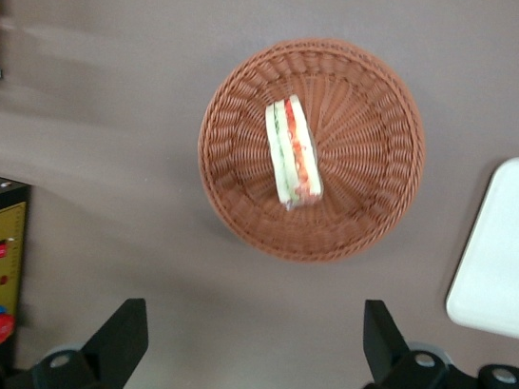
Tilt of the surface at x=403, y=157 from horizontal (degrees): 64 deg
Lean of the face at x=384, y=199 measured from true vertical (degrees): 30 deg
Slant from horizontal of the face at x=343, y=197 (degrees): 2 deg
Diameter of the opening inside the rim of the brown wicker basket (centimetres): 27.4 centimetres
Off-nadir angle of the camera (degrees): 15 deg
